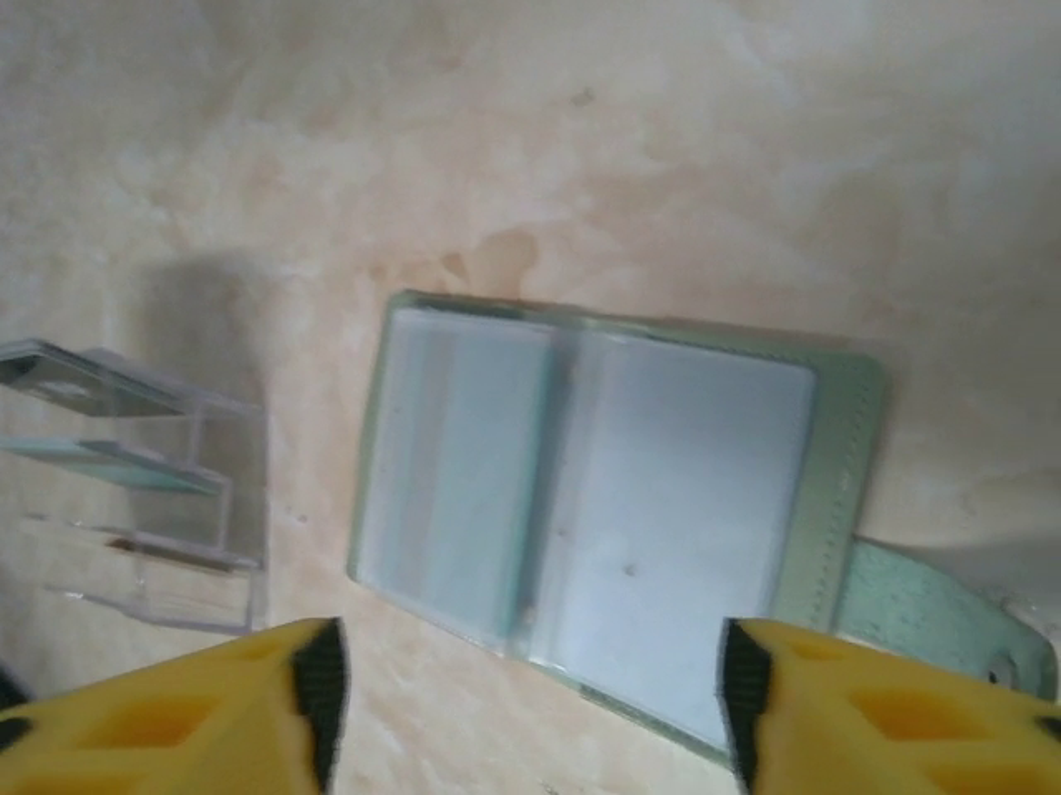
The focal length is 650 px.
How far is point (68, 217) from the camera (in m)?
0.398
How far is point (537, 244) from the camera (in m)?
0.200
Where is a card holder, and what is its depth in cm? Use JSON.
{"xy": [597, 499], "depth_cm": 17.9}
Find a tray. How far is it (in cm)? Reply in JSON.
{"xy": [158, 499], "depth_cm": 32.1}
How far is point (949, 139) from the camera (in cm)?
14.0
